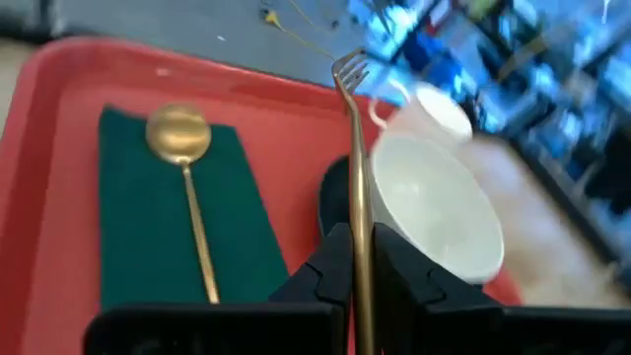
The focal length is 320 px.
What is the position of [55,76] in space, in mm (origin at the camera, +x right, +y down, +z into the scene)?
(-216, -86, 259)

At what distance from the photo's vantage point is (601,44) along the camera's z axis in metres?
2.26

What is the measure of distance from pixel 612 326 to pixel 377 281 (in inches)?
2.00

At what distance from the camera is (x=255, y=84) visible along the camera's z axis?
1.230ft

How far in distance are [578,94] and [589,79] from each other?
42.3 cm

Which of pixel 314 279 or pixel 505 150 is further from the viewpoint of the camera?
pixel 505 150

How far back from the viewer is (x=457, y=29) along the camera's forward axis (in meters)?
3.04

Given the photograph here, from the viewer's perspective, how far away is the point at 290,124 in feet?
1.26

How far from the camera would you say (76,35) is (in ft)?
0.94

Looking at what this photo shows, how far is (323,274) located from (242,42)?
89.59 inches

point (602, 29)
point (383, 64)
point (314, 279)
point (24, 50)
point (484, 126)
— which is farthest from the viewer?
point (383, 64)

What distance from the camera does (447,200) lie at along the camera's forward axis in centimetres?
34.5

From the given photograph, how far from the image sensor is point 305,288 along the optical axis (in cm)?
6.2

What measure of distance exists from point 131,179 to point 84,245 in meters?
0.06

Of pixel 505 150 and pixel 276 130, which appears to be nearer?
pixel 276 130

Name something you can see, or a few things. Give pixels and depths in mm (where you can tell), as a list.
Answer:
- gold spoon (187, 177): 266 mm
- gold fork (357, 177)

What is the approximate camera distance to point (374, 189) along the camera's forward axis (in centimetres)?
25.5

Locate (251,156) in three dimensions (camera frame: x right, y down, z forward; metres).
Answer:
(-0.067, -0.025, 0.323)
